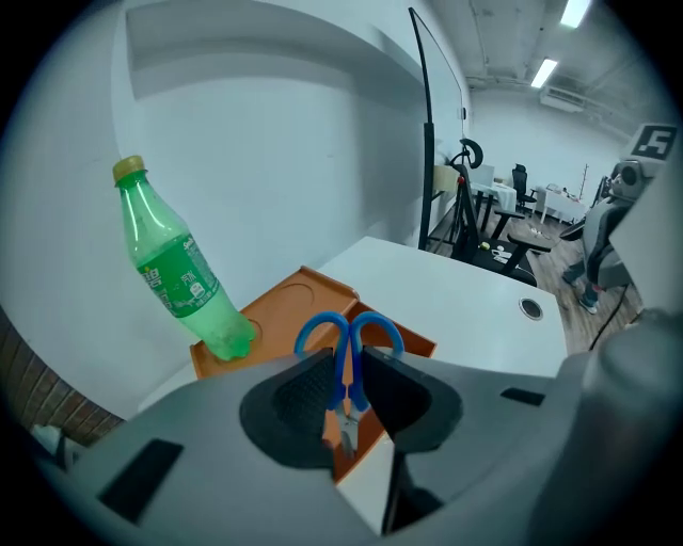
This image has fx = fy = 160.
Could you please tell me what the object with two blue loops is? A pair of scissors
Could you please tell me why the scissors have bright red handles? The handles of the scissors are actually blue, not red.
Find the distance between point 222,275 and the camera. (Unit: cm) Answer in JSON. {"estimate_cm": 40.5}
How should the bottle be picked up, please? Gently around its middle, without squeezing hard
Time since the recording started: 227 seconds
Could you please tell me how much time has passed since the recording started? 227 seconds
